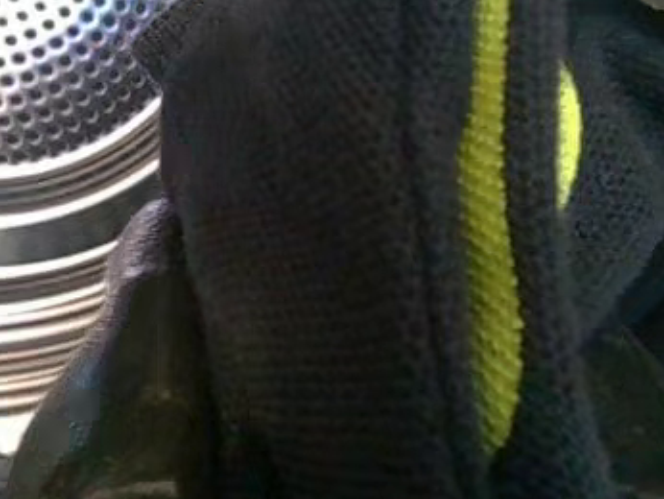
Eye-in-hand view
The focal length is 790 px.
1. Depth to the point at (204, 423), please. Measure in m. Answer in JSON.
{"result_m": 0.062}
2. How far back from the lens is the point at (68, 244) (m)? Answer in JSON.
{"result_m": 0.500}
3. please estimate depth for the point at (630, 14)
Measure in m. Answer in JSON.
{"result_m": 0.078}
